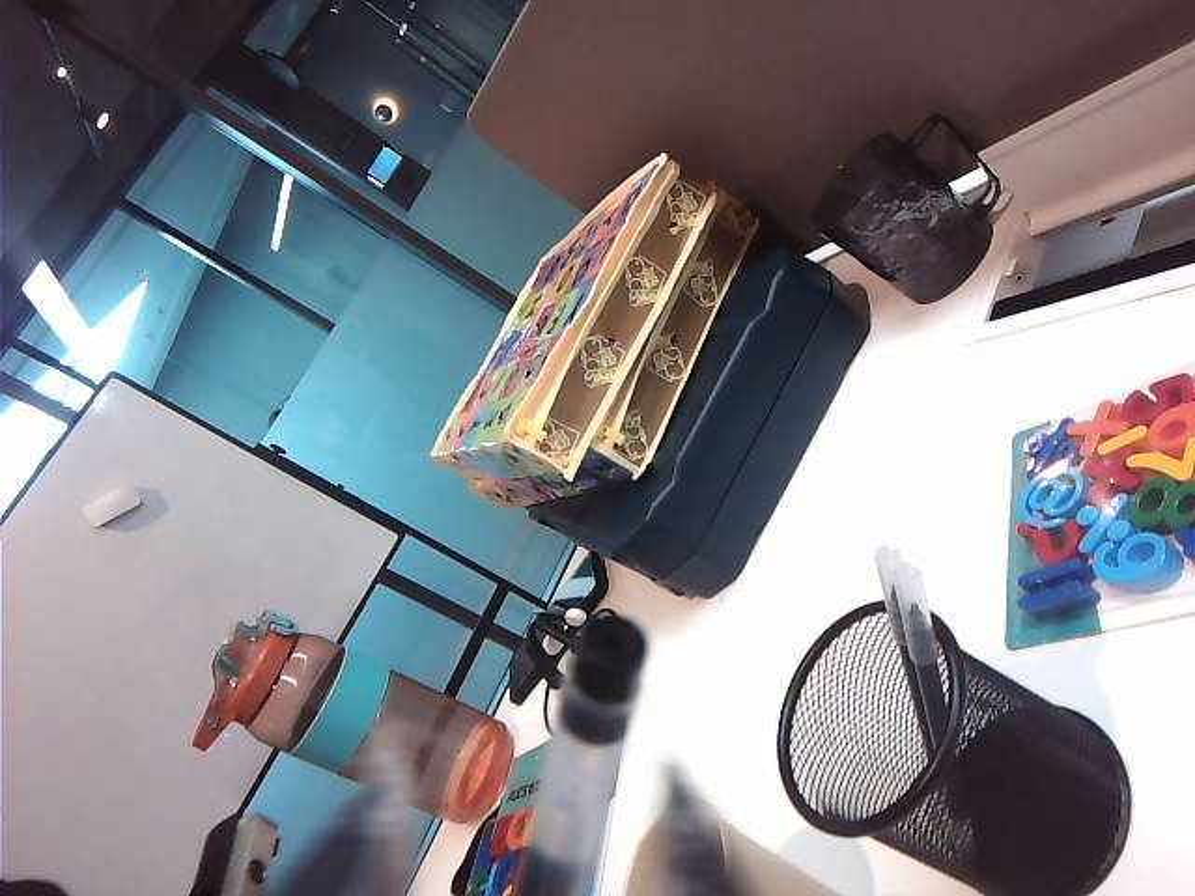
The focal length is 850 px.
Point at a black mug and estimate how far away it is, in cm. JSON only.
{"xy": [889, 210], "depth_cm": 57.1}
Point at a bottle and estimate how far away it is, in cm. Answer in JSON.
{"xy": [322, 700], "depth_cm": 74.1}
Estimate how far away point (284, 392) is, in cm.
334.7
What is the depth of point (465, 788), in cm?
78.3
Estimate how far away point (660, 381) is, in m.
0.669
